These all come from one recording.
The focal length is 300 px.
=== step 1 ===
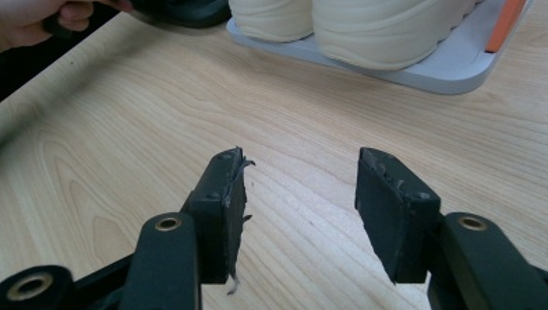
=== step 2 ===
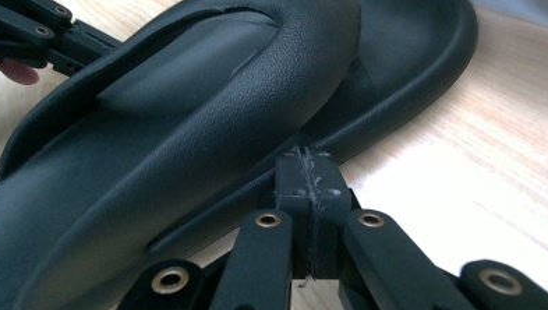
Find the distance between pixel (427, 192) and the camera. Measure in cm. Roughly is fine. around 11 cm
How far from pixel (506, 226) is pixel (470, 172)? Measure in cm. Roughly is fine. around 2 cm
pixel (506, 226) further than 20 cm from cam no
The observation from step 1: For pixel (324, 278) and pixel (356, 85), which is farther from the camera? pixel (356, 85)
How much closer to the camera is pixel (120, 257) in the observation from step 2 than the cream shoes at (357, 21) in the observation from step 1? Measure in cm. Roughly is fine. 9 cm
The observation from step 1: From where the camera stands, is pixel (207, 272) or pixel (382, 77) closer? pixel (207, 272)
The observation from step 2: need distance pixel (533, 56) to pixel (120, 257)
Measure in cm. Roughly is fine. around 17 cm
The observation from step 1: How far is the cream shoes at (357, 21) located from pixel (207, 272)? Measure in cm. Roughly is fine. around 16 cm
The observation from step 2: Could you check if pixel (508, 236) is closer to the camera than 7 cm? no
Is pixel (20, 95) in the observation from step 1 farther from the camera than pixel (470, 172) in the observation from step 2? yes
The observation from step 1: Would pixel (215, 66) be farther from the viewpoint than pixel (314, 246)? yes
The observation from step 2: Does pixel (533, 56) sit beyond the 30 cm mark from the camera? no
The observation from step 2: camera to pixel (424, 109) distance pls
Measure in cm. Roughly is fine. around 13 cm
